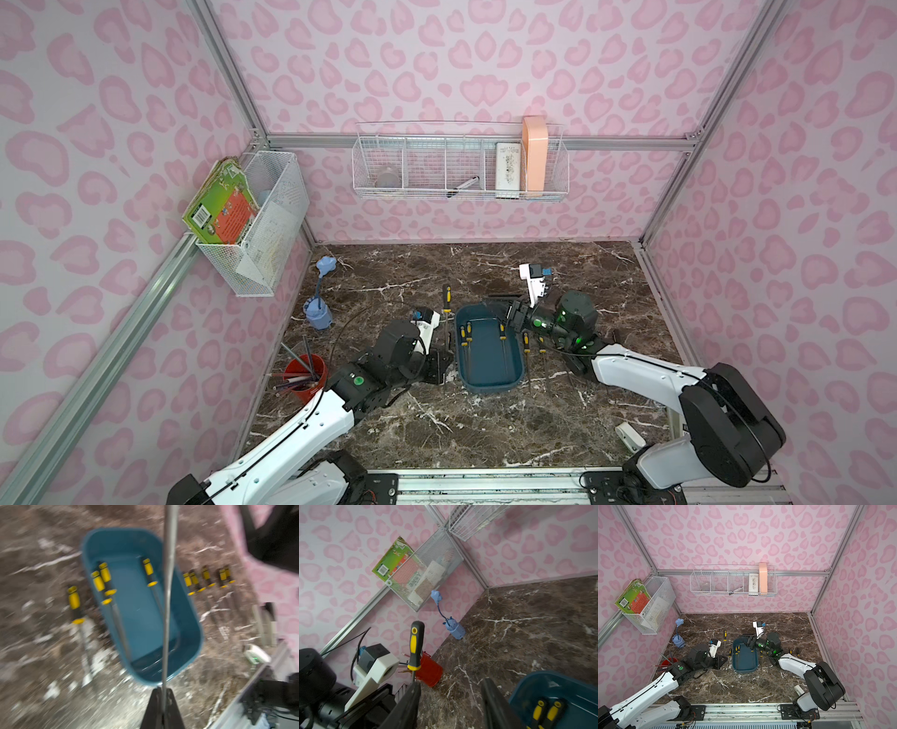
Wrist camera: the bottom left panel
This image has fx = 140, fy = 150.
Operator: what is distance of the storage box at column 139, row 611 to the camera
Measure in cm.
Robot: Approximately 28.9 cm.
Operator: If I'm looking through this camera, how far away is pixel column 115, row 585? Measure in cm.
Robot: Approximately 27.9 cm.
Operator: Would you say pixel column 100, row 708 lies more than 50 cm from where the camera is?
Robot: Nope.
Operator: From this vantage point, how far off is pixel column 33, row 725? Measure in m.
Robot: Approximately 0.193 m.
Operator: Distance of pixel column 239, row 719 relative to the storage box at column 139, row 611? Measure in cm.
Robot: Approximately 36.0 cm.
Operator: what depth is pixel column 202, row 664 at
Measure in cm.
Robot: Approximately 33.3 cm.
